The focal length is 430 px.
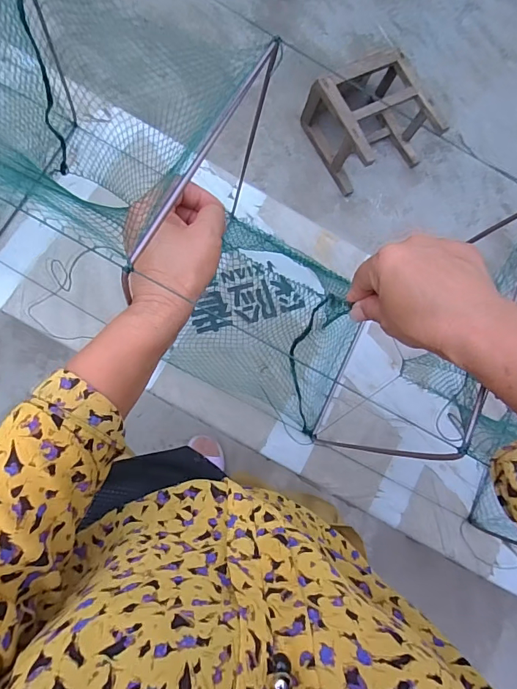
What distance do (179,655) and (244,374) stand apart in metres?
0.35

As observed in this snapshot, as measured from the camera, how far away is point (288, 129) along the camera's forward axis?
134.9 centimetres

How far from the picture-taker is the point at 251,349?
0.53 meters

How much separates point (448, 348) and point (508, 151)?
1545 millimetres

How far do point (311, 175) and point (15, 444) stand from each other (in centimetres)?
128.4

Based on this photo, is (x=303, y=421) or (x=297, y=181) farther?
(x=297, y=181)

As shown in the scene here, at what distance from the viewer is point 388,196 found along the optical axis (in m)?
1.38

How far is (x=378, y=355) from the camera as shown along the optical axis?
1.812 feet

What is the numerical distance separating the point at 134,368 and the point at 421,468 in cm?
41.4

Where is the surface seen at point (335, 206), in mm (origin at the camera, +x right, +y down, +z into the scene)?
(241, -430, 1344)

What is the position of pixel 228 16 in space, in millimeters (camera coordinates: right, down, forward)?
(-97, -1058, 1386)

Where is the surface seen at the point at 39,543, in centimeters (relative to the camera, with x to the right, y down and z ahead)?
(-11.1, 10.1, 21.7)

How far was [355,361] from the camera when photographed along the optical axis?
545 millimetres

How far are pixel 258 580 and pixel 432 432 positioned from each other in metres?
0.35

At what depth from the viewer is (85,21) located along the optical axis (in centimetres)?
126.9

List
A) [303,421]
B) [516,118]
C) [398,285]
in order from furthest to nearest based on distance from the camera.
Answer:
[516,118] > [303,421] > [398,285]

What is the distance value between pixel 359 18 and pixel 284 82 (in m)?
0.35

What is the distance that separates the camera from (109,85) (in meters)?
1.27

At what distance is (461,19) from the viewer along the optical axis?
1493 millimetres

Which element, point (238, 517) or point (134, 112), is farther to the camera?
point (134, 112)

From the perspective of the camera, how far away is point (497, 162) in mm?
1433

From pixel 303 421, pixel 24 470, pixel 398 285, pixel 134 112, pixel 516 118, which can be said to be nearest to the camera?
pixel 24 470

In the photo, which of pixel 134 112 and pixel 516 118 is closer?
pixel 134 112
